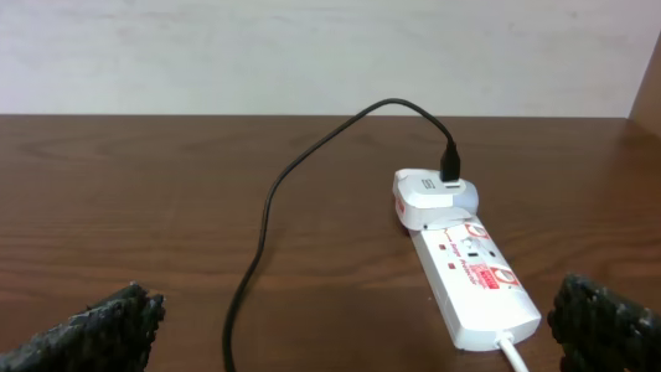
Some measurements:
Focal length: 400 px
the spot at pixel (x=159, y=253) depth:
360 mm
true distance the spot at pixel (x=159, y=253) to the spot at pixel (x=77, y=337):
306 mm
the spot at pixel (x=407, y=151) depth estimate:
540 mm
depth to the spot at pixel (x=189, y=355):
278 mm
